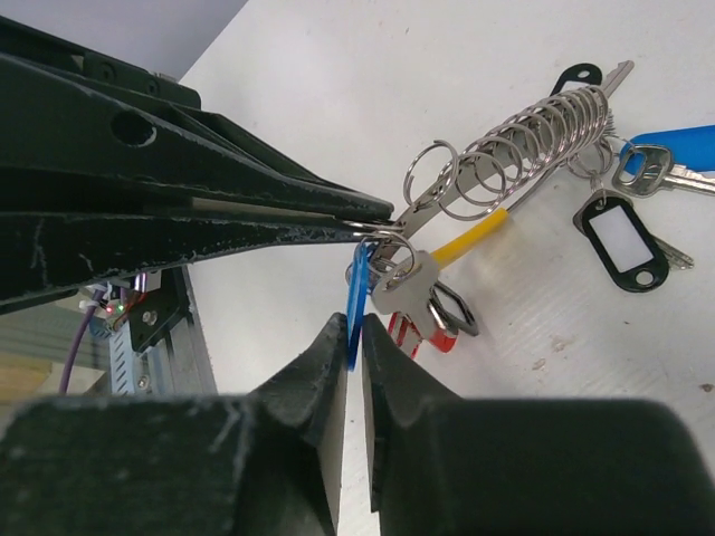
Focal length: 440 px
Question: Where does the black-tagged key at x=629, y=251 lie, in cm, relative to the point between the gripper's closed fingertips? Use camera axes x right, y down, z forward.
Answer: (12.2, -2.6, 4.3)

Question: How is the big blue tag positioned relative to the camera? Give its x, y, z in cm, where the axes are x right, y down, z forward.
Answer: (0.0, 0.2, 13.0)

